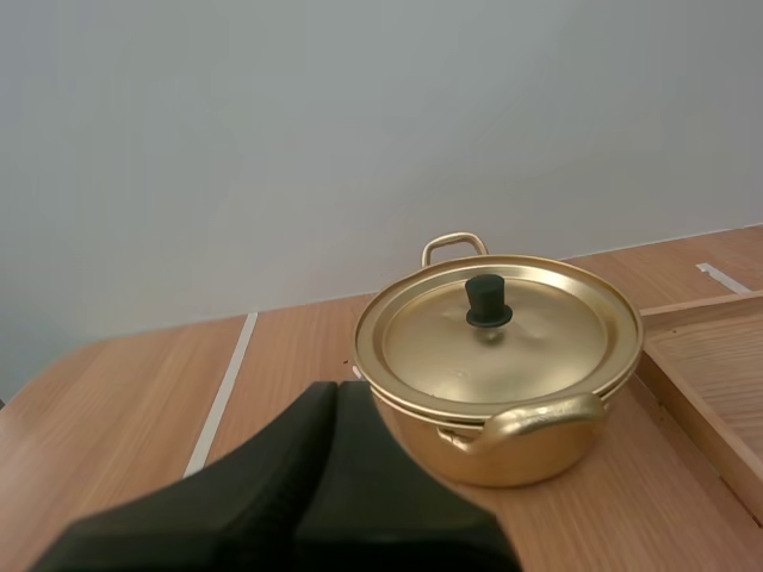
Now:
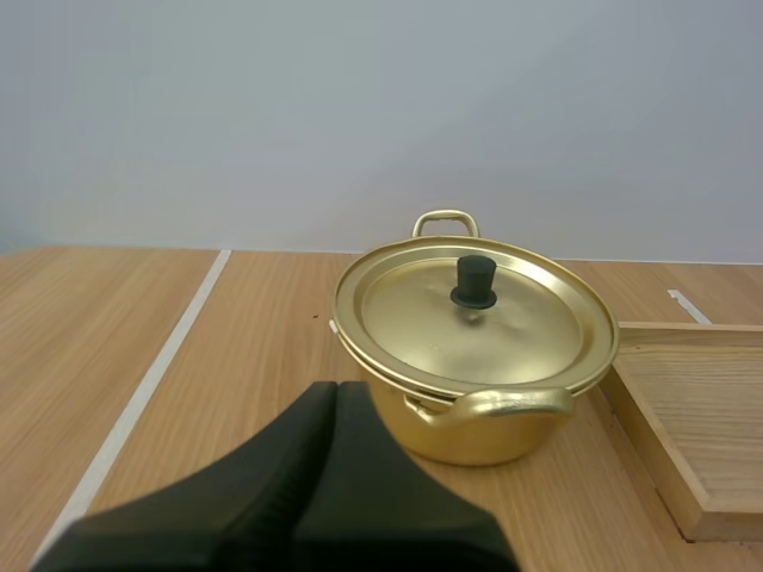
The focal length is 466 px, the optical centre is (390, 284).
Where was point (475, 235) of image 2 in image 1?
[482, 252]
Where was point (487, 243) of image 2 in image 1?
[494, 258]
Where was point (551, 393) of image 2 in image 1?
[577, 401]
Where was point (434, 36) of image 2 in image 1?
[405, 73]
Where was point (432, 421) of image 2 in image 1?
[468, 448]
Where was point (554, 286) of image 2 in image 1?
[570, 287]
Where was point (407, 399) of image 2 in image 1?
[440, 431]
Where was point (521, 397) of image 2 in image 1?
[547, 410]
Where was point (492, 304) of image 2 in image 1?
[509, 319]
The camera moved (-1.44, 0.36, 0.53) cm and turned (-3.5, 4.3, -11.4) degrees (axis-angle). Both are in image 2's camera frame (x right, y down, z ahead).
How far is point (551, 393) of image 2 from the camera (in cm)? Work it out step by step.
Match in image 1: (577, 401)
Lens distortion: small
Without the rotation = (577, 401) rotated by (3.5, -4.3, 11.4) degrees = (513, 399)
Parallax in x = 513 - 551 = -38 px
Pixels from centre = 513 - 390 = 123 px
Depth = (focal length × move right - pixels from centre × move ahead) / parallax = (466 × (-1.44) - 123 × 0.53) / (-38) = (-671.04 - 65.19) / (-38) = -736.23 / (-38) = 19.4 cm
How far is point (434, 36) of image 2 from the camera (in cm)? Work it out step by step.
Match in image 1: (405, 73)
Lens distortion: small
Without the rotation = (405, 73) rotated by (3.5, -4.3, 11.4) degrees = (416, 42)
Parallax in x = 416 - 434 = -18 px
Pixels from centre = 416 - 390 = 26 px
Depth = (focal length × move right - pixels from centre × move ahead) / parallax = (466 × (-1.44) - 26 × 0.53) / (-18) = (-671.04 - 13.78) / (-18) = -684.82 / (-18) = 38.0 cm
